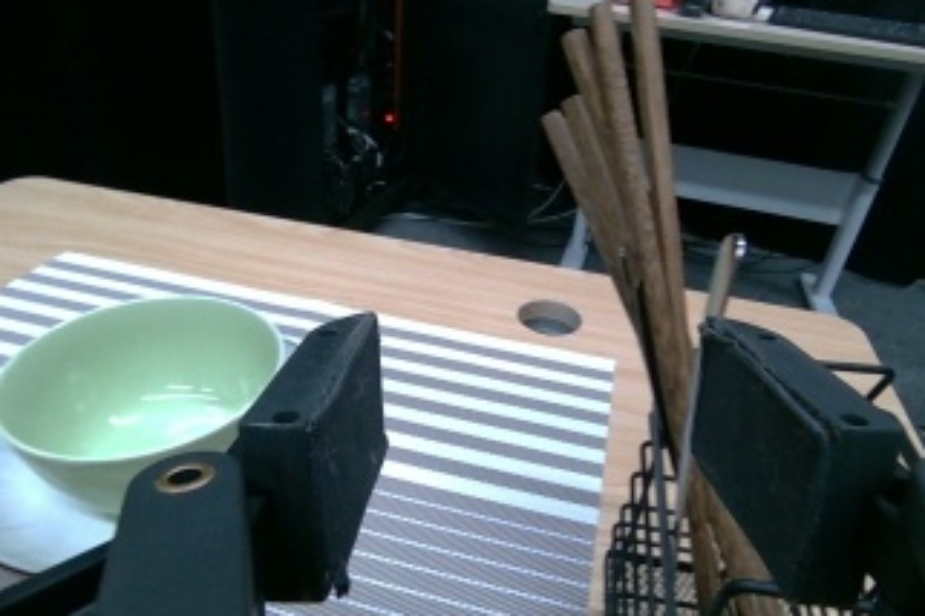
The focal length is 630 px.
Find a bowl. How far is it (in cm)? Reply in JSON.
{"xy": [128, 392], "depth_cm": 32.8}
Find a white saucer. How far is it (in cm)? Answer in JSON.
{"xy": [21, 522], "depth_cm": 28.2}
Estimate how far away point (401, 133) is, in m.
2.043
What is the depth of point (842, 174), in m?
1.710
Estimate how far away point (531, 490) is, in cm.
33.9
